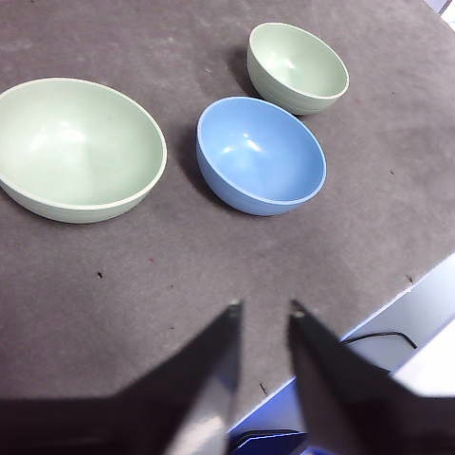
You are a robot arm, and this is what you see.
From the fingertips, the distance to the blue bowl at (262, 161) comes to thirty-seven centimetres.
